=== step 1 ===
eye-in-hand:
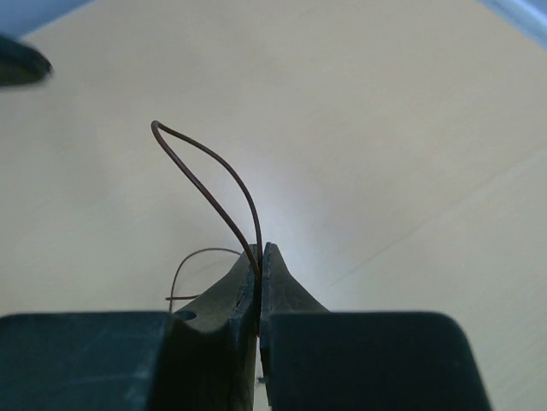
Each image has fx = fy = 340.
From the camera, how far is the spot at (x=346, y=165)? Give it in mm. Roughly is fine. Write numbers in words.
three hundred twenty-six millimetres
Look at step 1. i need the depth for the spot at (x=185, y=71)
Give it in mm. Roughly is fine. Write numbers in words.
four hundred two millimetres
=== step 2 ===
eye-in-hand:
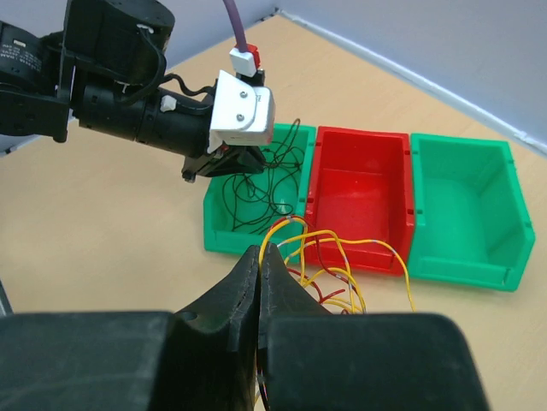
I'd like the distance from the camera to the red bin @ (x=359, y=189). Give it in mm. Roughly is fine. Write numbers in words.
four hundred eighty-nine millimetres
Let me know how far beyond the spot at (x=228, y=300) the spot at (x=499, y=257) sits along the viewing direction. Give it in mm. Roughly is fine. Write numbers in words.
three hundred six millimetres
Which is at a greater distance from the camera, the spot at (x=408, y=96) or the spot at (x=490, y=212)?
the spot at (x=408, y=96)
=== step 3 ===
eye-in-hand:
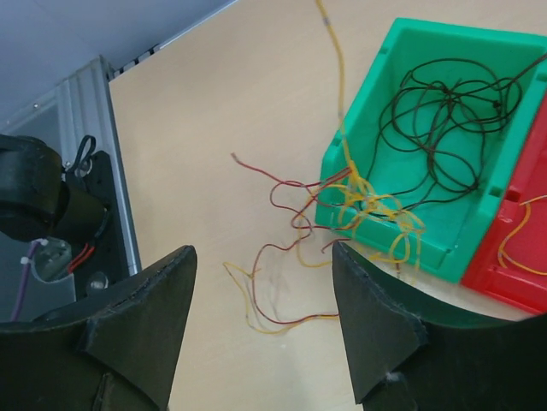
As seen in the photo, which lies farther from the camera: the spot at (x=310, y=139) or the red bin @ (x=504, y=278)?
the spot at (x=310, y=139)
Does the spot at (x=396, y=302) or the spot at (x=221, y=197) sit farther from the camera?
the spot at (x=221, y=197)
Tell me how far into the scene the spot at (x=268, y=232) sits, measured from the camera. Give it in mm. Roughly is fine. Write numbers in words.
three hundred forty-five millimetres
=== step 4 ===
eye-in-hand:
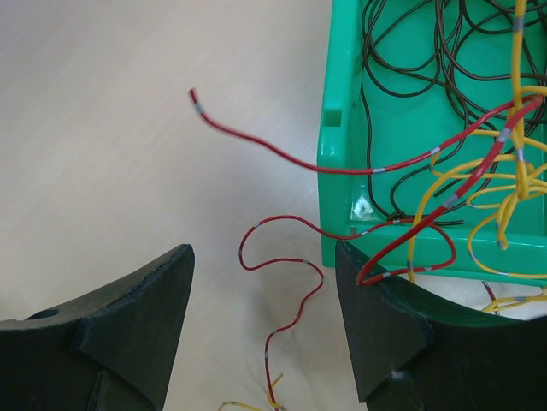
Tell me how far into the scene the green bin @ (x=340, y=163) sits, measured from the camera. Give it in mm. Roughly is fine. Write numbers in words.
one hundred twenty-nine millimetres
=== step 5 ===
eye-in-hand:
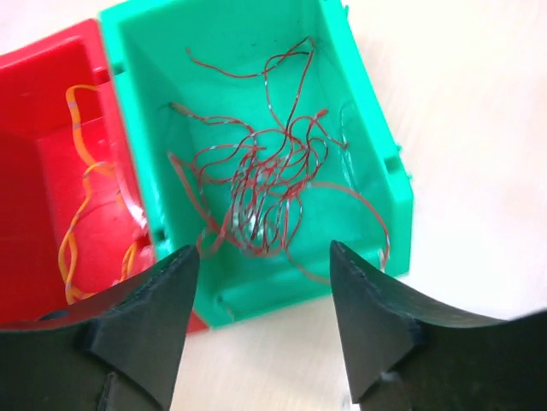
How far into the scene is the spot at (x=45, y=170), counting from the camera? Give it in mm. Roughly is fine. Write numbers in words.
two hundred fifty-two millimetres
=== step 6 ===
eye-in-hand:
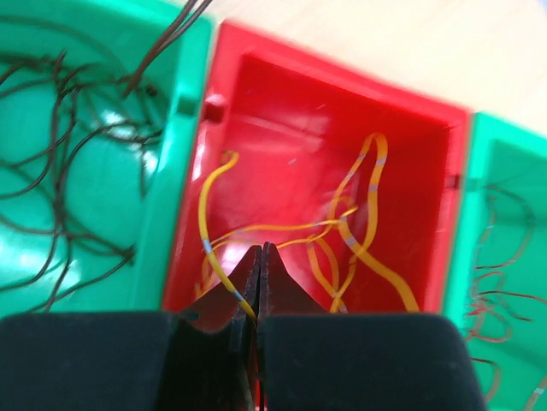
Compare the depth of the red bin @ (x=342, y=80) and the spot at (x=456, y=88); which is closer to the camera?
the red bin @ (x=342, y=80)
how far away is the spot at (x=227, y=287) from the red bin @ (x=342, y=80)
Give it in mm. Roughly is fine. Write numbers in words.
ninety-four millimetres
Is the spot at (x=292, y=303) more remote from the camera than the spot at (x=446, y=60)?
no
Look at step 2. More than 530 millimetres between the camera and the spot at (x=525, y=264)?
no
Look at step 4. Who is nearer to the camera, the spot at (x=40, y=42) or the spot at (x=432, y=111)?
the spot at (x=432, y=111)
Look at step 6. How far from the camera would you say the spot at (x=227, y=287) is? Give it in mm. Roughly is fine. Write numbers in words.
ninety-five millimetres
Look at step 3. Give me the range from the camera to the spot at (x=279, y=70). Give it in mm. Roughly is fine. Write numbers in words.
four hundred twelve millimetres
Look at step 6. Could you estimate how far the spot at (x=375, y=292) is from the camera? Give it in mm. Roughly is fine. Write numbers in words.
one hundred seventy-six millimetres
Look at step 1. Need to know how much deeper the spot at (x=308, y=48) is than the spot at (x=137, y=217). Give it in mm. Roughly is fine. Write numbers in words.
fifty-eight millimetres
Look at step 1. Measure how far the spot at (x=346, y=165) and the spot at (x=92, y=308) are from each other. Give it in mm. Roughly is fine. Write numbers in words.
two hundred seventy millimetres
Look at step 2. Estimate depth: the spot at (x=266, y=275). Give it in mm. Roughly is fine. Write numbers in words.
one hundred four millimetres
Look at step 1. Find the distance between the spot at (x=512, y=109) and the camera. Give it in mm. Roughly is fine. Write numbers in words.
three hundred twenty-seven millimetres
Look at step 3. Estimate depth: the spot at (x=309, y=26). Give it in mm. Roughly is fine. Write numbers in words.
four hundred nineteen millimetres
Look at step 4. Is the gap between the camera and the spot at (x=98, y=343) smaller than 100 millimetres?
yes
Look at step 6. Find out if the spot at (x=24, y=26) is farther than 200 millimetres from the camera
no
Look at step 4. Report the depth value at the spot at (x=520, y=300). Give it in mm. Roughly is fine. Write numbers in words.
one hundred seventy-two millimetres
